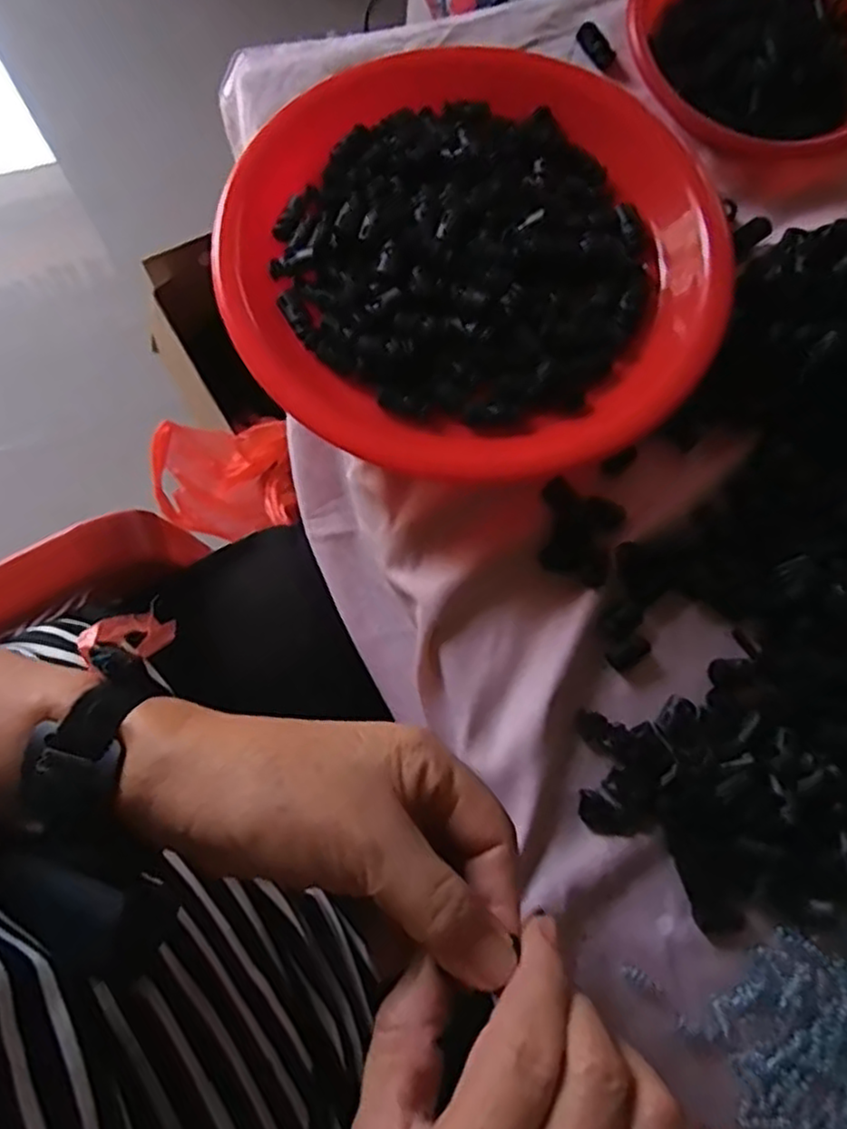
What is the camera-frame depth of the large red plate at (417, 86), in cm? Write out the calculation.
Edges: (211, 265), (735, 265)
Real size parallel to the image plane ≈ 28.1 cm
Size in the image = 735 − 211 = 524 px
Focal length ≈ 710 px
Depth = focal length × real size / size in the image = 710 × 28.1 / 524 = 38.1 cm
